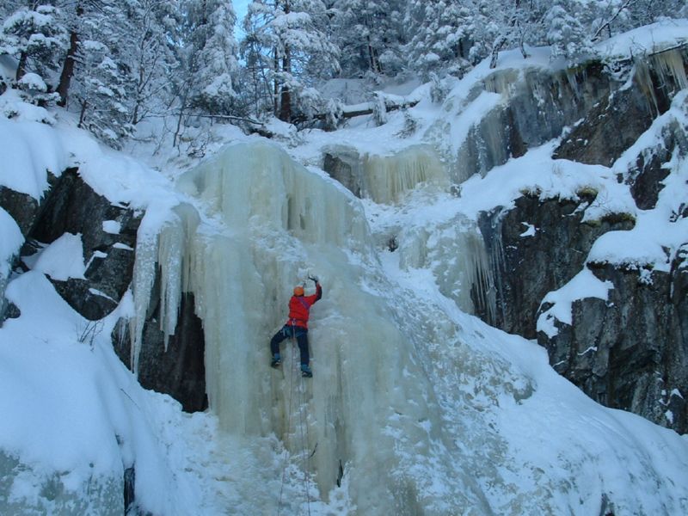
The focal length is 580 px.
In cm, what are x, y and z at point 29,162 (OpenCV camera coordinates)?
(-529, -160, 973)

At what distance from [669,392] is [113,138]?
40.8ft

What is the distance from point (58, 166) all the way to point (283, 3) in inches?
449

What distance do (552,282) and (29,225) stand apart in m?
9.79

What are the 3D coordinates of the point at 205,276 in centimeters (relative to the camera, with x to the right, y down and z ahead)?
(-220, 30, 923)

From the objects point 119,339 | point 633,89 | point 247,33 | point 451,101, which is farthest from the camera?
point 247,33

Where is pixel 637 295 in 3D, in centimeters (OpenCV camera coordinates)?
(567, 72, 1116)

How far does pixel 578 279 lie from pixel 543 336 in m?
1.41

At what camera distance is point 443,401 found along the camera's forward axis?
935 cm

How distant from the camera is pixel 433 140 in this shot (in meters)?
15.3

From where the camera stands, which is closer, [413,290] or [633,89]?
[413,290]

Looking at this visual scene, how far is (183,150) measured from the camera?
47.6 feet

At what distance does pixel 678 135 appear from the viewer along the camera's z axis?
1220cm

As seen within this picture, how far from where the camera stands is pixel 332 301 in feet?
31.6

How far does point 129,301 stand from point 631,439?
8.57m

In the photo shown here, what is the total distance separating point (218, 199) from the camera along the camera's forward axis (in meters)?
10.8

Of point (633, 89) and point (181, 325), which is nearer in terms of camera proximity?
point (181, 325)

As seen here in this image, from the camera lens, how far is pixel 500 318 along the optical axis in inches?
472

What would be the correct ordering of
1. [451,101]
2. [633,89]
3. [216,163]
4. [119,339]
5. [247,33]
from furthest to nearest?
[247,33]
[451,101]
[633,89]
[216,163]
[119,339]

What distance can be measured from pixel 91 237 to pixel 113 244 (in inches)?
17.6

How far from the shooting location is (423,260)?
1225 centimetres

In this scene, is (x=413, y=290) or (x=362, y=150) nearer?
(x=413, y=290)

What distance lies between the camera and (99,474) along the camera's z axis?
6188mm
